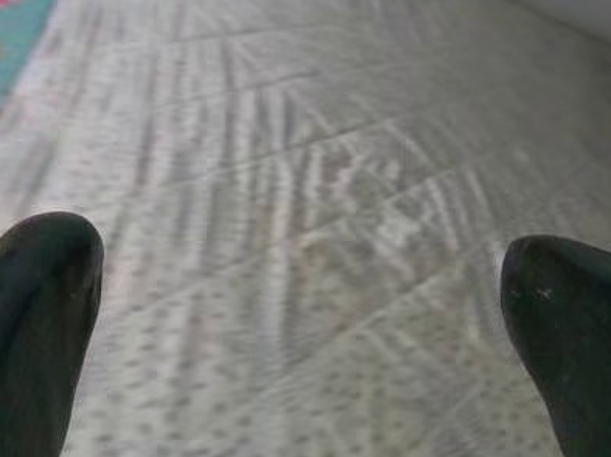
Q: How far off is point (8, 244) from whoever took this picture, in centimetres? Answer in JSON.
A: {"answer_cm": 8.2}
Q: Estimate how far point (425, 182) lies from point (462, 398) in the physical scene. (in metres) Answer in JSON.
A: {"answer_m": 0.286}
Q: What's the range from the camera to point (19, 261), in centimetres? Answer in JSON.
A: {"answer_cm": 7.7}
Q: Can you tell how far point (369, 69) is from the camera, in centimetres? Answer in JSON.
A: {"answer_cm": 88.1}
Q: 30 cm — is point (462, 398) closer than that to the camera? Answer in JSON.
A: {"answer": false}
